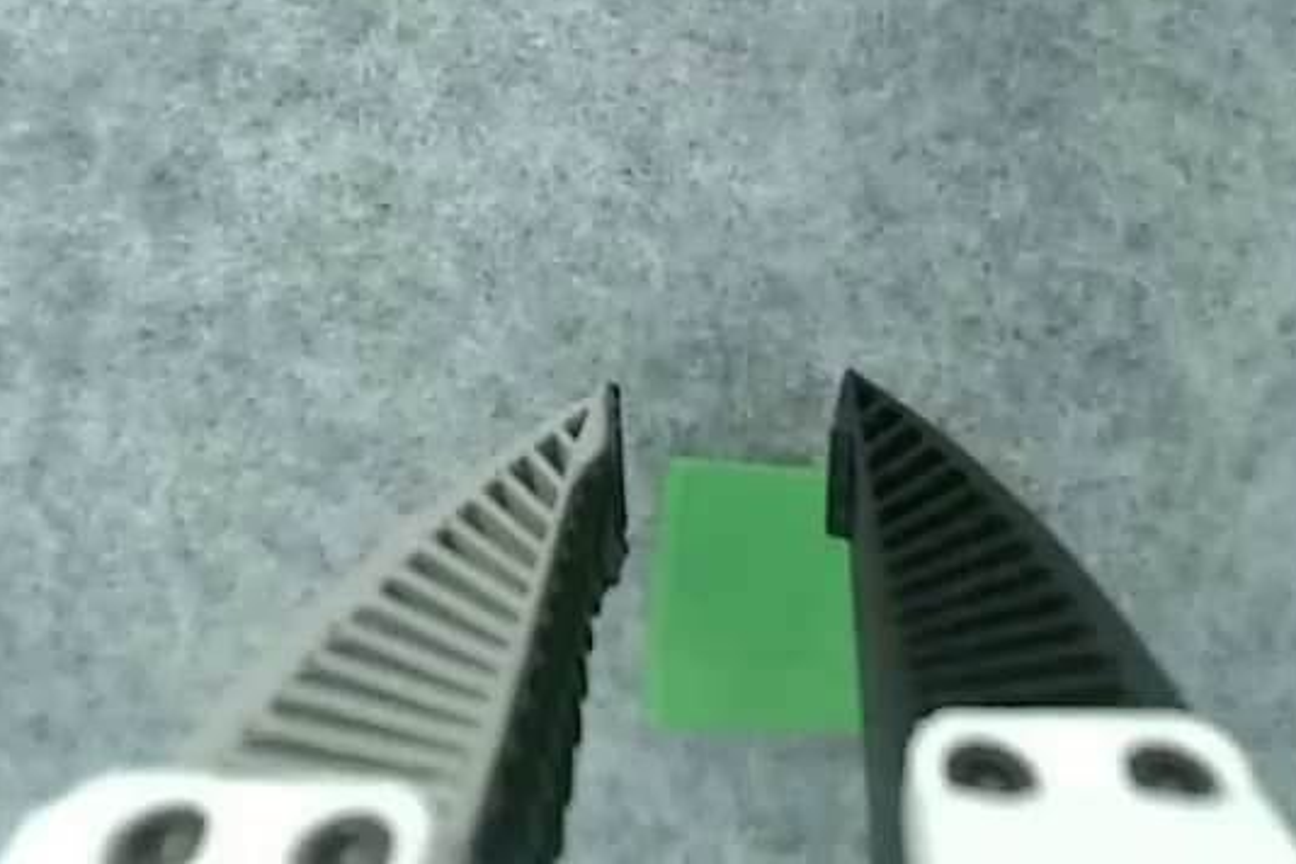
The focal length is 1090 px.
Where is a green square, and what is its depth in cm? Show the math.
Location: (753, 595)
Endpoints: (750, 730), (761, 461)
Size in the image = √((761 - 750)² + (730 - 461)²) = 269 px
True size ≈ 3.6 cm
Depth = focal length · true size / size in the image = 1090 · 3.6 / 269 = 14.6 cm
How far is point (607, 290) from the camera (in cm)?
15.9
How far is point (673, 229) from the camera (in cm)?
16.2
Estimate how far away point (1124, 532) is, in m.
0.17
